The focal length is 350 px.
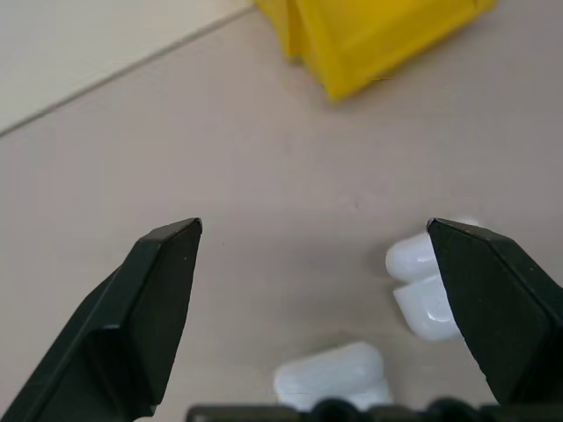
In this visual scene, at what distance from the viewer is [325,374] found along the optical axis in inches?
6.09

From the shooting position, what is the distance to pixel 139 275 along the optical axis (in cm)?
6.6

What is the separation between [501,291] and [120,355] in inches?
2.94

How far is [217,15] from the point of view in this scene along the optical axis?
249 millimetres

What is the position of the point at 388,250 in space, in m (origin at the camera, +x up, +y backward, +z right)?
(-0.019, -0.176, 0.054)

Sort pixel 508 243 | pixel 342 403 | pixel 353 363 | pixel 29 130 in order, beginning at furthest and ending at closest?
pixel 29 130
pixel 353 363
pixel 508 243
pixel 342 403

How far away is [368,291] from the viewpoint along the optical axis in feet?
0.555

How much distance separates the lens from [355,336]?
164mm

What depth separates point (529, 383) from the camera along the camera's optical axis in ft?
0.210

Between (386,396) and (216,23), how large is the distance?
10.11 inches

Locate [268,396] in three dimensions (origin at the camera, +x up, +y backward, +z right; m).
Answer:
(-0.085, -0.159, -0.006)

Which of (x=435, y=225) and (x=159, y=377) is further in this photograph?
(x=435, y=225)

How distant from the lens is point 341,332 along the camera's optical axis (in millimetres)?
165

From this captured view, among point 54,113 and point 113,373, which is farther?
point 54,113

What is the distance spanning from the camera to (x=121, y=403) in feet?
0.212

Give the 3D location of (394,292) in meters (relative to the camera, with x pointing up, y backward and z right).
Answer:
(-0.038, -0.163, 0.053)

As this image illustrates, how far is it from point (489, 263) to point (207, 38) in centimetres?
24.0

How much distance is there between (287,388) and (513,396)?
104 mm

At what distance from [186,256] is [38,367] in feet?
0.128

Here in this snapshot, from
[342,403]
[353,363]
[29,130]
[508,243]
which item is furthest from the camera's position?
[29,130]

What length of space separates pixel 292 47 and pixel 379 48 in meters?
0.051

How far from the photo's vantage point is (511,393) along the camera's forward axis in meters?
0.067

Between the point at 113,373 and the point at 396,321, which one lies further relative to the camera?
the point at 396,321
